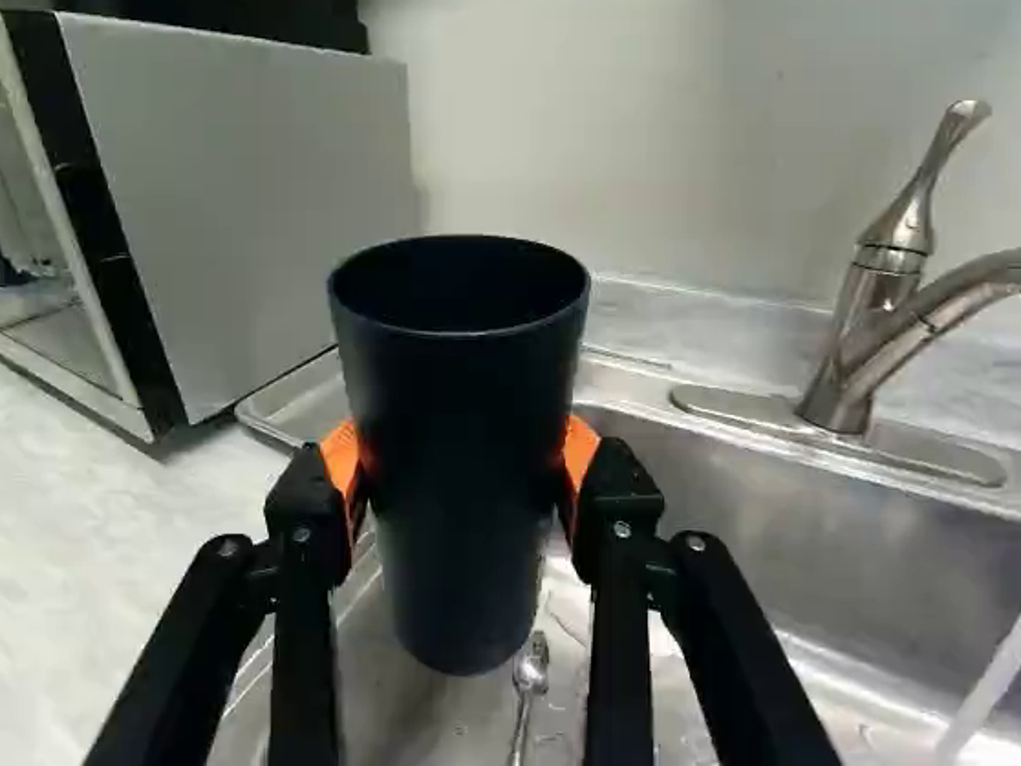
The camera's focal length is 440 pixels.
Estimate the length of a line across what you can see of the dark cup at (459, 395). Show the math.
True span ≈ 17.6 cm
Edge pixels: (459, 236), (459, 673)
Span in pixels = 673 − 236 = 437 px
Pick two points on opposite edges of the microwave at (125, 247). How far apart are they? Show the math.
True span ≈ 30.5 cm
Edge pixels: (106, 418), (152, 24)
Span in pixels = √((152 − 106)² + (418 − 24)²) = 397 px
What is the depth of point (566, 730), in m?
0.37
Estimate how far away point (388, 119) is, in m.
0.50
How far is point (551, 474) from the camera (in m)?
0.14
